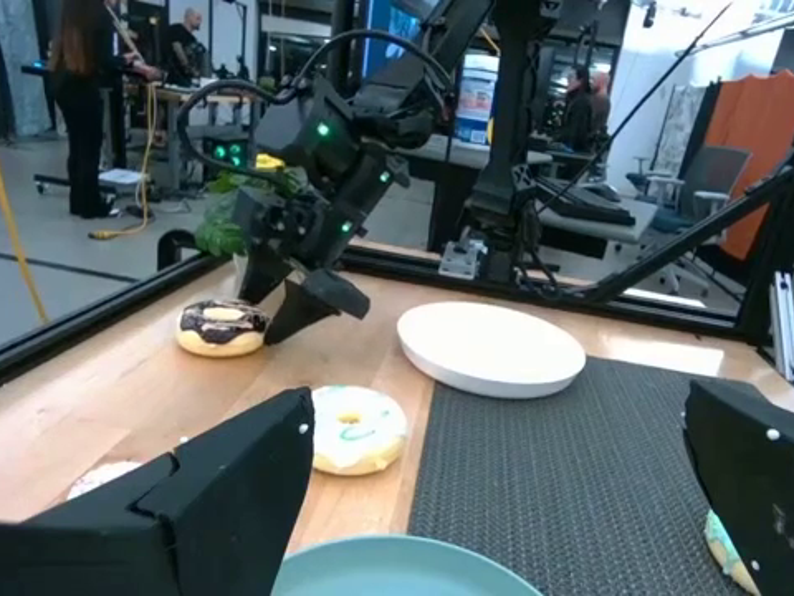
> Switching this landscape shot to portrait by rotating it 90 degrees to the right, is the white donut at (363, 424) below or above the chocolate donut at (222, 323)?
Below
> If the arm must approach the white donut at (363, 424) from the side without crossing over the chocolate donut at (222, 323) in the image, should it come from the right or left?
Right
